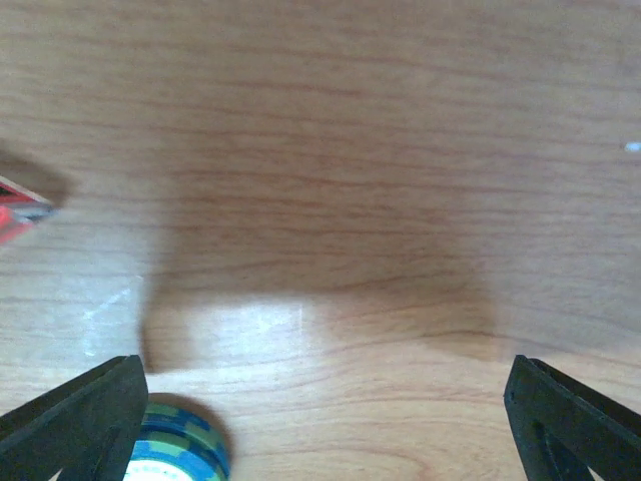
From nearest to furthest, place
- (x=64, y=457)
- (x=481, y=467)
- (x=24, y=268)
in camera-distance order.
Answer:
1. (x=64, y=457)
2. (x=24, y=268)
3. (x=481, y=467)

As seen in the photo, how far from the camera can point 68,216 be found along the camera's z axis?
87 millimetres

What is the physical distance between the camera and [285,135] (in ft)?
0.271

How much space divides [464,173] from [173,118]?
0.207 feet

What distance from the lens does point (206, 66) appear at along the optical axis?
7.7 cm

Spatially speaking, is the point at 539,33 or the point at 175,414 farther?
the point at 175,414

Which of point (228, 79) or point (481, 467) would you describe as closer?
point (228, 79)

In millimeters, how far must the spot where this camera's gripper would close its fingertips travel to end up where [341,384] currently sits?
12

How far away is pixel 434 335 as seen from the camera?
0.332 feet

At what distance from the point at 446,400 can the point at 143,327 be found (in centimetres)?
8.3

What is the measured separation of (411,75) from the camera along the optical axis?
7.9cm

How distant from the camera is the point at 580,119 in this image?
0.084 metres

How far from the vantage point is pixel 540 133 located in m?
0.084

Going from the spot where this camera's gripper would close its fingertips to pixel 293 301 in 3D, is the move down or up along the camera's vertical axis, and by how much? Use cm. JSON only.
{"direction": "up", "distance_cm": 1.9}

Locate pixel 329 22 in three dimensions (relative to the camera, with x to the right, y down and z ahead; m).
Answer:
(0.002, -0.042, 0.075)

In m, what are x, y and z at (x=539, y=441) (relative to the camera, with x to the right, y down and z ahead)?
(0.046, 0.042, 0.081)

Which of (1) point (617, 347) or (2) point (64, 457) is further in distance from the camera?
(1) point (617, 347)

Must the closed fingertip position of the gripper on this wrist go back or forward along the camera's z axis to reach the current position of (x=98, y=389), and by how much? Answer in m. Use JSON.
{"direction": "back", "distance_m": 0.019}

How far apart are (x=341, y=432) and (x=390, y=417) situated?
0.015 meters

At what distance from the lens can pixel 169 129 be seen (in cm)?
8.1

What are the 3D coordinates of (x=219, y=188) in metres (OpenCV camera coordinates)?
(-0.022, -0.011, 0.086)

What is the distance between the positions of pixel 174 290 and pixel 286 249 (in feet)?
0.095

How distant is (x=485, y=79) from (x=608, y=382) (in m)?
0.091

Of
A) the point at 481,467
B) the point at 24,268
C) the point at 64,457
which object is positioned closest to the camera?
the point at 64,457

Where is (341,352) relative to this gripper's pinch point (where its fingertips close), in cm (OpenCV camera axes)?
(0.4, -0.5, 0.6)

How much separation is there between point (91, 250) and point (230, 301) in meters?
0.034

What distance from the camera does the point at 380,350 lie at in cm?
10.2
